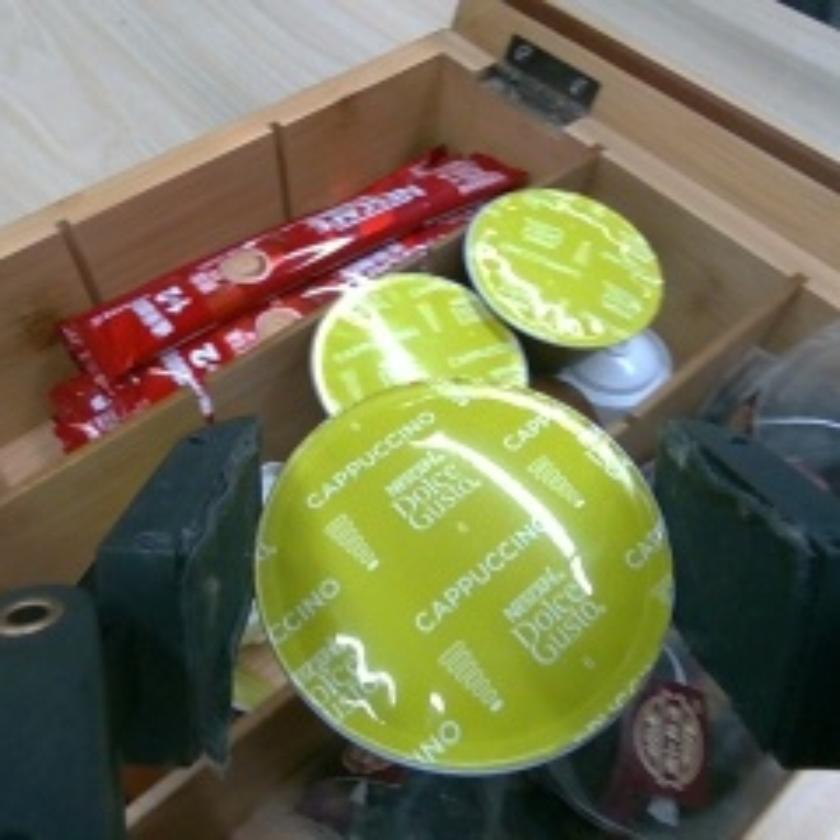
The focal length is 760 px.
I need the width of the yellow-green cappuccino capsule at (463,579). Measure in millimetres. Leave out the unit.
48
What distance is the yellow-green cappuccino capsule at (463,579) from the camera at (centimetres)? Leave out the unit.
8.5
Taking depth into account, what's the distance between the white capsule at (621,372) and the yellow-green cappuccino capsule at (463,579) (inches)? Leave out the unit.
6.0
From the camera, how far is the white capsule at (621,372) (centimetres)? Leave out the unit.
22.1
